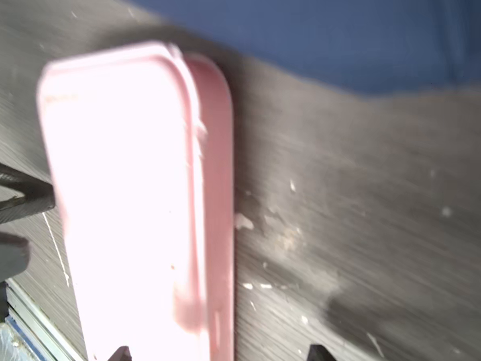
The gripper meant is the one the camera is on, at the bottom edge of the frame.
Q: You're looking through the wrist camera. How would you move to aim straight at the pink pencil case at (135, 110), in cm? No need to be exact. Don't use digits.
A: Left: three centimetres, up: seven centimetres
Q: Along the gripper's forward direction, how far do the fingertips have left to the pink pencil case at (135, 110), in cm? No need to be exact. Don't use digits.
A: Three centimetres
